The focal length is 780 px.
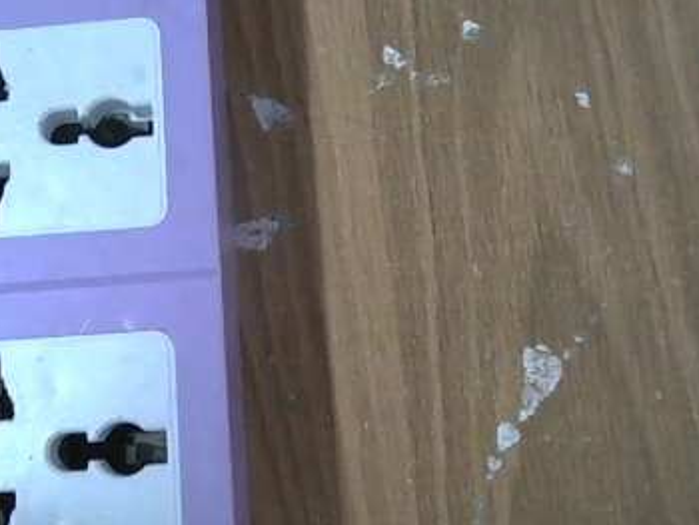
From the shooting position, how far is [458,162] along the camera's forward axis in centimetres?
15.3

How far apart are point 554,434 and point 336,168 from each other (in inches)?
2.47

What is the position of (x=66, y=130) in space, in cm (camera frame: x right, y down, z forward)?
(-4.5, -2.1, 12.2)

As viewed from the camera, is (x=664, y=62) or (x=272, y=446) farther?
(x=664, y=62)

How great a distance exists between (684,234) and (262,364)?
3.20 inches

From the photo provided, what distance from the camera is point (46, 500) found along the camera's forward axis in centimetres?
10.4

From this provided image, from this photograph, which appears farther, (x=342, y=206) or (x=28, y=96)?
(x=342, y=206)

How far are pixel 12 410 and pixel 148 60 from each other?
58mm

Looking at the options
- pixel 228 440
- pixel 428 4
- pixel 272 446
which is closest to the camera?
pixel 228 440

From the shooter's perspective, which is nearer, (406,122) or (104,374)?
(104,374)

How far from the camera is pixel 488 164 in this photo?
6.06 inches

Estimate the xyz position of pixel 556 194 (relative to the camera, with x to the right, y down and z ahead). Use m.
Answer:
(0.038, -0.012, 0.154)

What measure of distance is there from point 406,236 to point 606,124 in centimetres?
4.4

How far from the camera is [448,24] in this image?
0.525 ft

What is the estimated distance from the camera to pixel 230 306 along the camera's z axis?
0.124 meters

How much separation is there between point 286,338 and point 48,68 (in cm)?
6.1

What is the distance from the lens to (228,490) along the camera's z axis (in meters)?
0.107

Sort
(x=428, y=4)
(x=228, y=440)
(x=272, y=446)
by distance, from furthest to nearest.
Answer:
1. (x=428, y=4)
2. (x=272, y=446)
3. (x=228, y=440)

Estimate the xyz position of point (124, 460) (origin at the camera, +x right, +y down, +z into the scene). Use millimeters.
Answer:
(-33, 29, 109)

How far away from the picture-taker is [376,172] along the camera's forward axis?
0.152m

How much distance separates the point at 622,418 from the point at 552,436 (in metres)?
0.013

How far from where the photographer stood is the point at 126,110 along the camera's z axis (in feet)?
0.401

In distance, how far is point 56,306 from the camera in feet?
0.365
